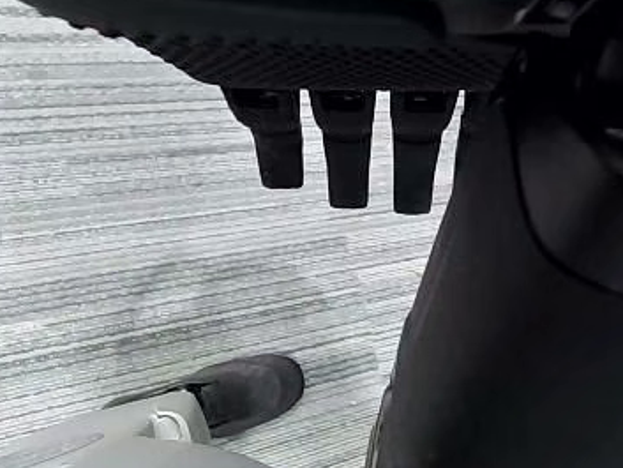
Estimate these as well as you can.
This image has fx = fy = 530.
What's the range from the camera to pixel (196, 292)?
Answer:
Close to 56.8cm.
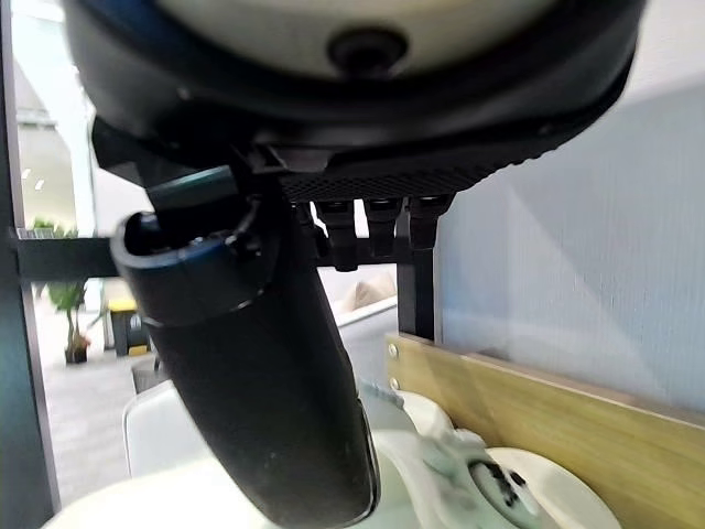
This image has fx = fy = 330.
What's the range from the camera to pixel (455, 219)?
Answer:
Close to 22.0cm.
